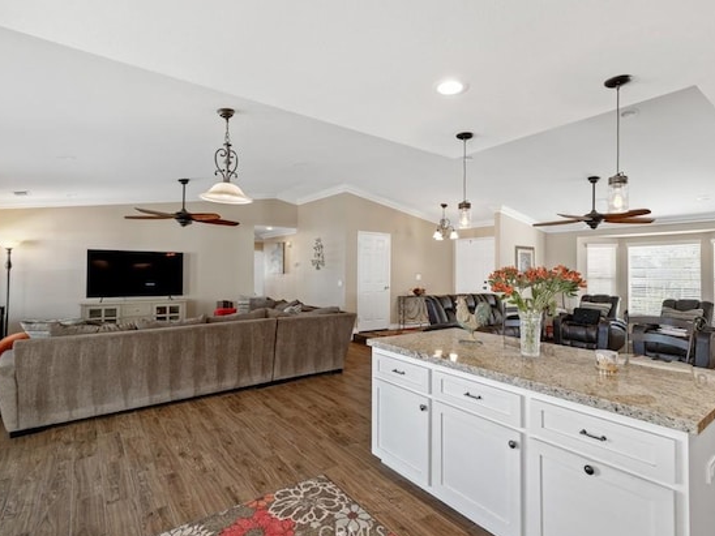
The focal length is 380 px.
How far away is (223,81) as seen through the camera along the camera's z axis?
218 centimetres

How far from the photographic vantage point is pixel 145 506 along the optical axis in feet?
7.77

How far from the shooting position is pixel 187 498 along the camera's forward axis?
8.00 feet

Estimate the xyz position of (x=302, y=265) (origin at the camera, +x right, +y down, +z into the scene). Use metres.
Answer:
(-1.24, -0.06, 8.76)

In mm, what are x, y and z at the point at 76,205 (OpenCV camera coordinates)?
(-4975, -1115, 7054)

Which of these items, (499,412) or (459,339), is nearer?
(499,412)

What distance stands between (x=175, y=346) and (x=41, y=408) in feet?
3.65

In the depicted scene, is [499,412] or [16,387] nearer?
[499,412]

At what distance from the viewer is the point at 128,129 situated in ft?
13.1

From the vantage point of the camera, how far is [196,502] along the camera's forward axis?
7.87 feet

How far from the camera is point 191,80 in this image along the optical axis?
85.8 inches

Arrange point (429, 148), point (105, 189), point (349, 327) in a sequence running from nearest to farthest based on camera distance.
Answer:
point (429, 148) → point (349, 327) → point (105, 189)

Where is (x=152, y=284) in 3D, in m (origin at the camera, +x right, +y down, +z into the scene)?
(-3.88, 0.32, 7.46)

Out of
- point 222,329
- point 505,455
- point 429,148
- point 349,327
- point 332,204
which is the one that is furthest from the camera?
point 332,204

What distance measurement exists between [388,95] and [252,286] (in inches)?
263

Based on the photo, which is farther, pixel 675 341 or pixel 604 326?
pixel 604 326

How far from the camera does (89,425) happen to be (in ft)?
11.7

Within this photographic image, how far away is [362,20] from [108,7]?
1.01 m

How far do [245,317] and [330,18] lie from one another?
3639 mm

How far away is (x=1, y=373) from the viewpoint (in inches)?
130

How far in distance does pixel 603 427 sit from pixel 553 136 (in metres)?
3.57

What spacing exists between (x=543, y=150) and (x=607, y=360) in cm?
348

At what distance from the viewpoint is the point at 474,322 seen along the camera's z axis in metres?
2.55
